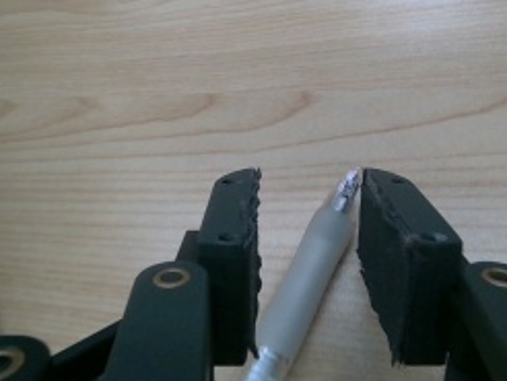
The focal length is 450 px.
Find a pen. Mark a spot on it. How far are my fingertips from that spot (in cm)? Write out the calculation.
Where the fingertips would meet: at (308, 205), depth ≈ 11.2 cm
Pen: at (285, 322), depth ≈ 11.2 cm
Forward = object depth − fingertip depth = 11.2 − 11.2 = 0.0 cm
Right of the fingertips ≈ -0.6 cm
Down from the fingertips ≈ 3.0 cm
Distance = √(forward² + right² + down²) = √(0.0² + (-0.6)² + 3.0²) = 3.1 cm
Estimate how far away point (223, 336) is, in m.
0.08
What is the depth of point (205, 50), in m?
0.17
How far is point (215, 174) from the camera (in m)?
0.14
